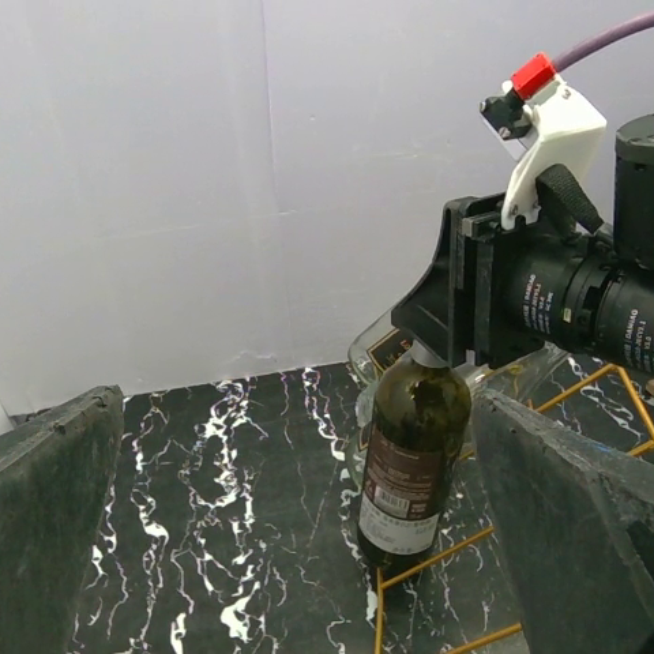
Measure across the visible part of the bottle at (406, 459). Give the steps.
Physical size ≈ 6.6 cm
Edges: (367, 450), (452, 470)
Size in the image = √((452 - 367)² + (470 - 450)²) = 87 px
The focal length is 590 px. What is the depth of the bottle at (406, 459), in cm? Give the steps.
Depth = focal length · physical size / size in the image = 590 · 6.6 / 87 = 44.8 cm
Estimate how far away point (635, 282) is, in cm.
26.4
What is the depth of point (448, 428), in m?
0.420
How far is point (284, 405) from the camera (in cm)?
76.7
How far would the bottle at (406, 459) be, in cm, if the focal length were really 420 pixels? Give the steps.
Depth = focal length · physical size / size in the image = 420 · 6.6 / 87 = 31.9 cm
